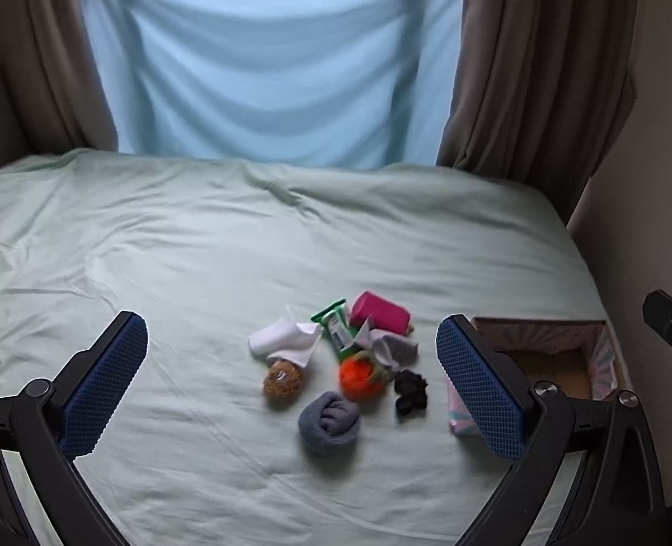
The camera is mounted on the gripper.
**Question:** Can you estimate how far the black scrunchie seen at (410, 393) is from the brown ball seen at (282, 379)? Round it.
**Answer:** 20 cm.

**Question:** Estimate, in the real 3D scene, the distance from the orange knitted ball seen at (360, 377) to the light blue cloth seen at (259, 60). Round it.
**Answer:** 93 cm.

**Question:** Is the pink roll seen at (379, 312) more remote from the camera than the rolled grey sock seen at (328, 422)? Reply YES or NO.
**Answer:** YES.

**Question:** Estimate how far from the lens the brown ball seen at (282, 379) is. Round it.
**Answer:** 51 cm.

